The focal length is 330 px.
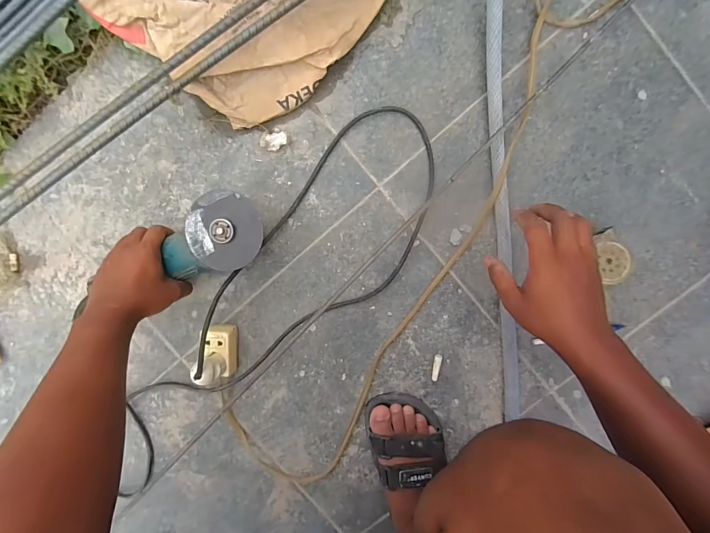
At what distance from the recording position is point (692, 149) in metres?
0.43

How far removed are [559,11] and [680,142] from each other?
233mm

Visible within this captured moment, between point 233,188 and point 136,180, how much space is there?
0.14m

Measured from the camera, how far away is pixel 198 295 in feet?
1.61

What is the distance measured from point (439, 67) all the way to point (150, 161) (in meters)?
0.43

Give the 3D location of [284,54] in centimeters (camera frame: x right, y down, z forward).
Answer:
(-8.9, -26.9, 41.7)

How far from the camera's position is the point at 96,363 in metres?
0.31

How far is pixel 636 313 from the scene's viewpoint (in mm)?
468

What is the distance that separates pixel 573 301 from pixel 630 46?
14.69 inches

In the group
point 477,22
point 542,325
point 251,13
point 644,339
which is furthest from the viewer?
point 644,339

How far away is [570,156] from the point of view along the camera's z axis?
0.45 m

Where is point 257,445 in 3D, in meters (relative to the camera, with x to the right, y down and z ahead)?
(-0.152, 0.279, 0.513)

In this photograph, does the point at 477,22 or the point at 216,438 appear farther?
the point at 216,438

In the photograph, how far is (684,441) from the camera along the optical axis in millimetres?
283

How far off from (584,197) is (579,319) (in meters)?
0.23

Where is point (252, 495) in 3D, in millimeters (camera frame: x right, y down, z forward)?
(-164, 367, 527)

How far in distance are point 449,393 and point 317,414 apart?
0.673ft

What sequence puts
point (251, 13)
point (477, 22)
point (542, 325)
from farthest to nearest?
point (477, 22), point (251, 13), point (542, 325)

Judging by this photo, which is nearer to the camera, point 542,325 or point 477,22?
point 542,325

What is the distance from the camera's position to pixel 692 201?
0.45 metres

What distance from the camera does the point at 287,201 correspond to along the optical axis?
475 mm

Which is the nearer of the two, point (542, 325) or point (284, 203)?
point (542, 325)

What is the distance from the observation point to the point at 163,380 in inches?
19.96
